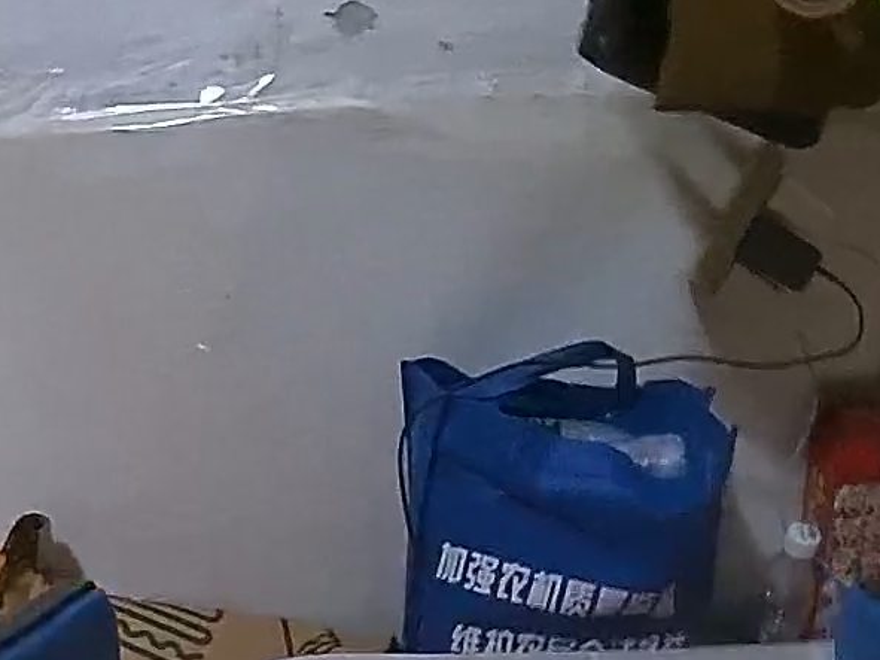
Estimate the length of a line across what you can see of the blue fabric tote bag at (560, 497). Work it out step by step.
True size ≈ 24.9 cm
Edges: (402, 497), (724, 497)
Apparent size = 724 - 402 = 322 px
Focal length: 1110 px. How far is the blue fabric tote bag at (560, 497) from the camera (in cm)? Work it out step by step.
Distance from the camera = focal length × true size / apparent size = 1110 × 24.9 / 322 = 85.8 cm
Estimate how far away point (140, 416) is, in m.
0.927
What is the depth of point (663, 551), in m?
0.814
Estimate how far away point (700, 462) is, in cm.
83.5
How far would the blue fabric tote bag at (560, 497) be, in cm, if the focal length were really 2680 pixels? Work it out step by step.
Distance from the camera = focal length × true size / apparent size = 2680 × 24.9 / 322 = 207.2 cm
